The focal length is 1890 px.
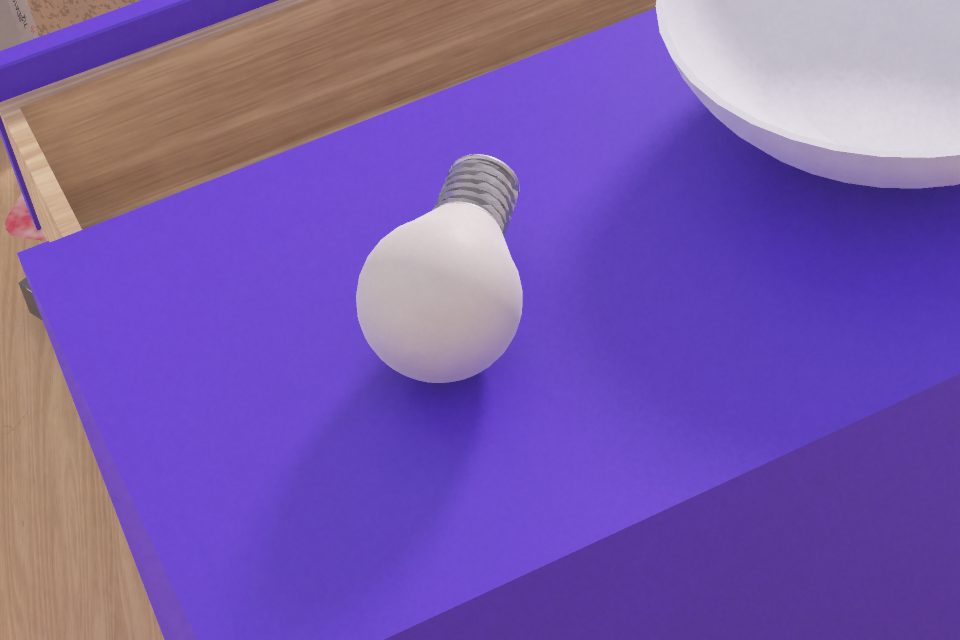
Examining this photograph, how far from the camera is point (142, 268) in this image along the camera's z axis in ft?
2.21

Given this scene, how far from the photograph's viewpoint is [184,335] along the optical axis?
647mm

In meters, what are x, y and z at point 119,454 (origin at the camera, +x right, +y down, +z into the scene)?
(-0.117, 0.044, 0.611)

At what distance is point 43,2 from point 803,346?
648mm

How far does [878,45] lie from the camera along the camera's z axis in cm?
71.2

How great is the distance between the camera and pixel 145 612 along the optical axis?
0.97 meters

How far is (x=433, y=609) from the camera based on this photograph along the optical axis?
55.7 cm

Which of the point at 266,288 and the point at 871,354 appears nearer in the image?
the point at 871,354

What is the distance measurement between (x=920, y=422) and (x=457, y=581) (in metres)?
0.16

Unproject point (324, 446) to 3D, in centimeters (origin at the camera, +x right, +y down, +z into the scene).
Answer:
(-5.0, 4.1, 60.6)

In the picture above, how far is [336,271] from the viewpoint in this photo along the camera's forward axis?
661 mm

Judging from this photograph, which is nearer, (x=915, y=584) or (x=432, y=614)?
(x=432, y=614)

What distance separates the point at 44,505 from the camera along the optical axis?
1032mm

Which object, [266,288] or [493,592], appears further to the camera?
[266,288]

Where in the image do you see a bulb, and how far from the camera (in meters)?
(446, 279), 0.582 meters

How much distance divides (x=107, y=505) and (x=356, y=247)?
0.41m

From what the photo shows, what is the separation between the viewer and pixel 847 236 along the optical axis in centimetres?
64.8

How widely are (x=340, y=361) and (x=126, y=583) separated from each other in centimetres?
40.4
